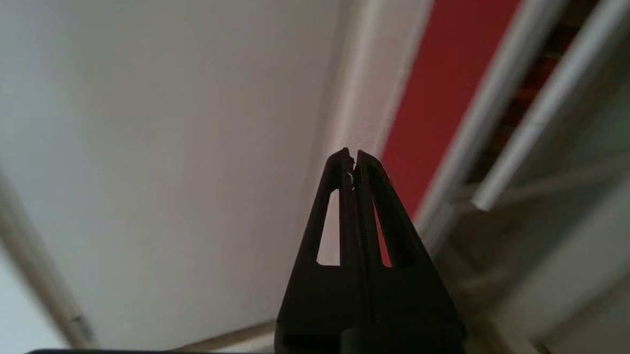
Can you measure pixel (21,166) to pixel (156,36) in centimeters? Format: JSON
Answer: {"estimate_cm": 26.7}
what is distance of pixel (587,290) to the camera
Measure in centimeters. Format: JSON
Answer: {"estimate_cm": 101.1}
What's the distance to pixel (260,176) from the camera position in centimeters? Format: JSON
Answer: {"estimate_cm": 66.6}
Given pixel (156,36) and pixel (124,315), return the one closer to the camera. Format: JSON
Answer: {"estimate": "pixel (156,36)"}
distance pixel (432,166) and pixel (260,176)
Measure in centimeters. Format: JSON
Answer: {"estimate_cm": 31.3}
how far is pixel (587,290) from pixel (568,251) in real life
Measure in centimeters. Format: JSON
Answer: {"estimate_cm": 12.0}
nearer the camera? pixel (568,251) or pixel (432,166)
Format: JSON
Answer: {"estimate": "pixel (432,166)"}
